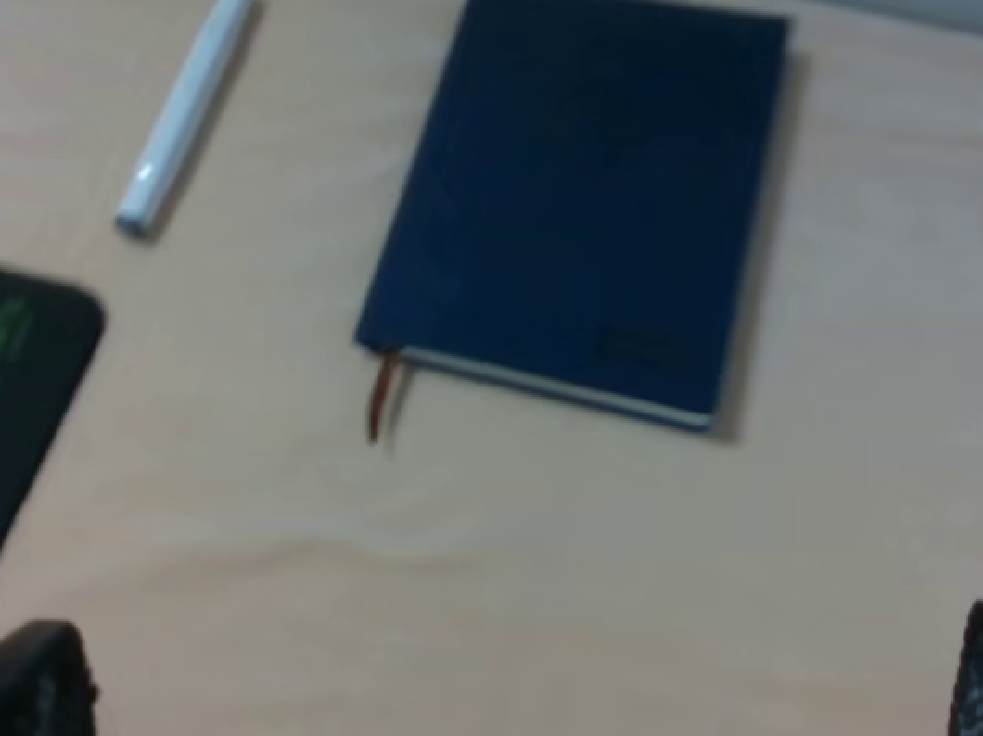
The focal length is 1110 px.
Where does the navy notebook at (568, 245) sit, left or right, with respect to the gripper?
right

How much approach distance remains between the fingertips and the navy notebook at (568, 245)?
380 millimetres

